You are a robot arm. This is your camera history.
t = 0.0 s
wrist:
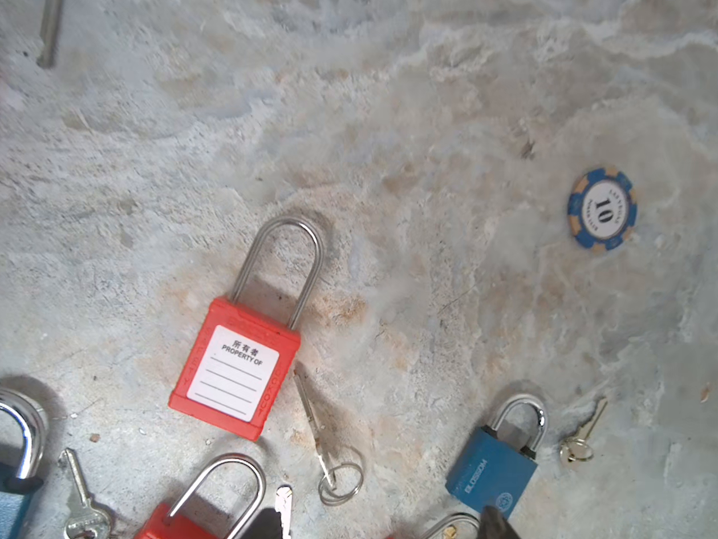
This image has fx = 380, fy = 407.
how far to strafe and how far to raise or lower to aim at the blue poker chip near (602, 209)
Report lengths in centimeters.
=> right 12.5 cm, then up 4.1 cm
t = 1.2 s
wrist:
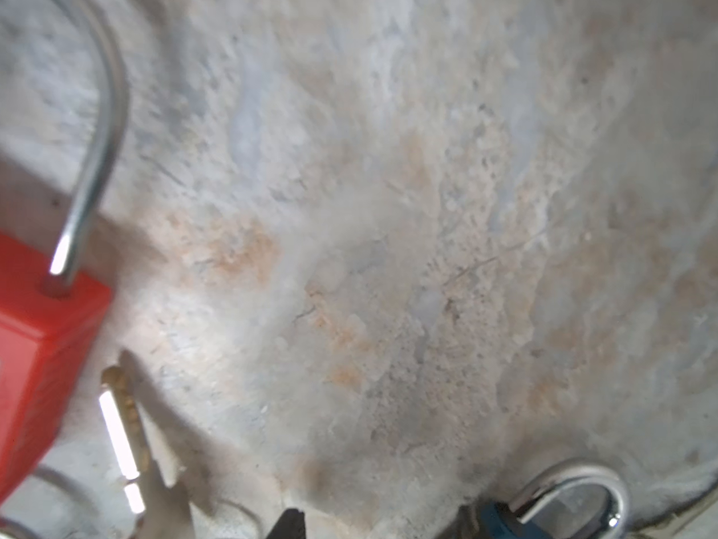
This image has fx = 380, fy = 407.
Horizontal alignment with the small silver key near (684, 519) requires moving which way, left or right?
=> right
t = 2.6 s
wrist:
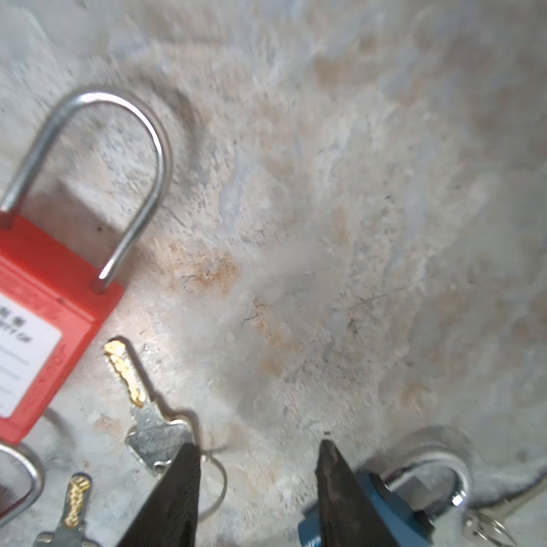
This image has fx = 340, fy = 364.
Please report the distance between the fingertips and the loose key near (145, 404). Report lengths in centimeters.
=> about 3.9 cm
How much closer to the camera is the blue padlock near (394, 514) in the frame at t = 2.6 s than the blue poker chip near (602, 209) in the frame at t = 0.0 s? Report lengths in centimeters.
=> 8.6 cm
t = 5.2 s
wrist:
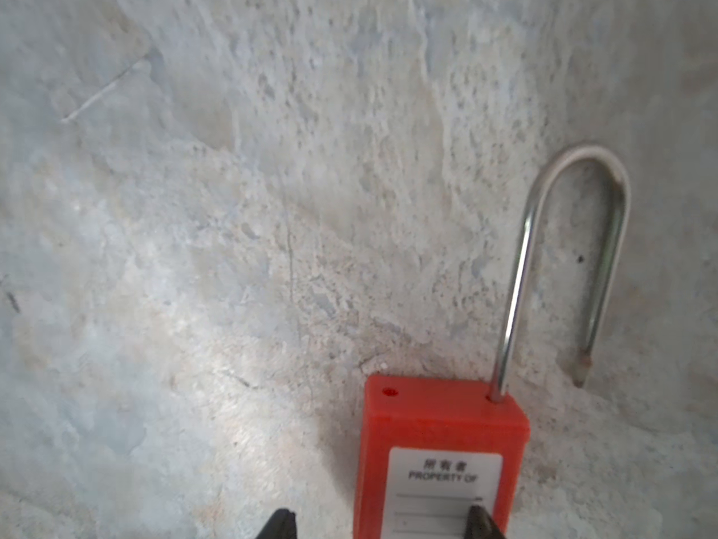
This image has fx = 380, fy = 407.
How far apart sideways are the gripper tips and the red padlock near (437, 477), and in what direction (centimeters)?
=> right 1.7 cm
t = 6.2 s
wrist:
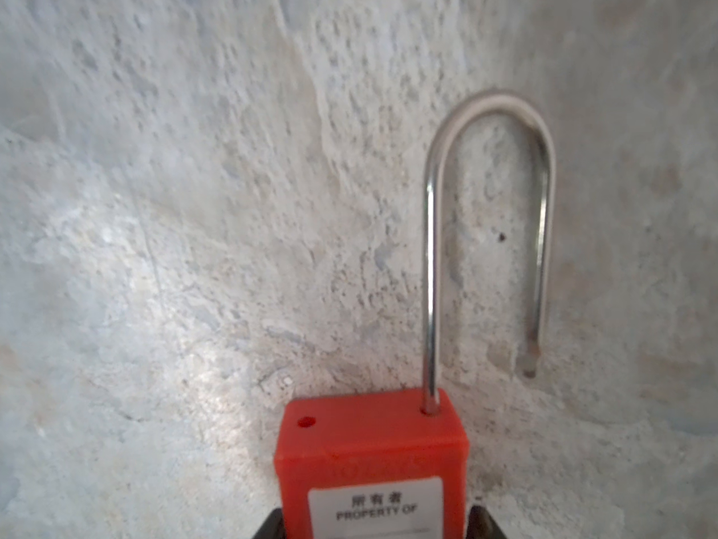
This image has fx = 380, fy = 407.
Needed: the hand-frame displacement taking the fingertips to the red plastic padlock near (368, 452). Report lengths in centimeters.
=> right 0.1 cm, then up 3.2 cm, then back 0.8 cm
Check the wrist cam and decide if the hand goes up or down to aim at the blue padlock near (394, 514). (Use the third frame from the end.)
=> down
